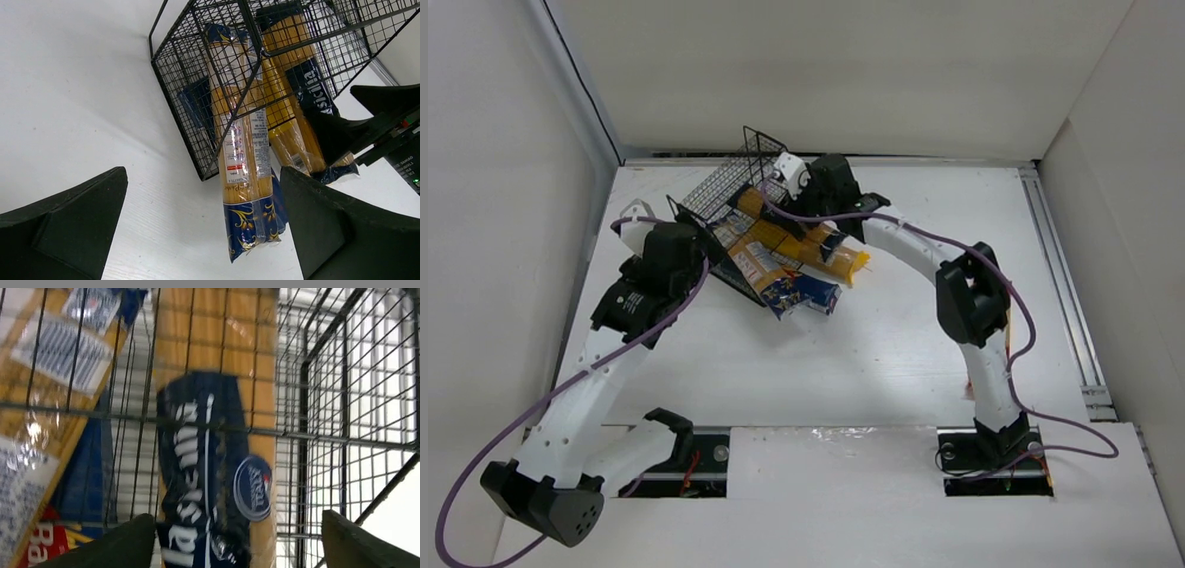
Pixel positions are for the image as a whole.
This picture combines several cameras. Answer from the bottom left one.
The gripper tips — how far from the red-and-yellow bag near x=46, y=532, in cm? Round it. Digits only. 13
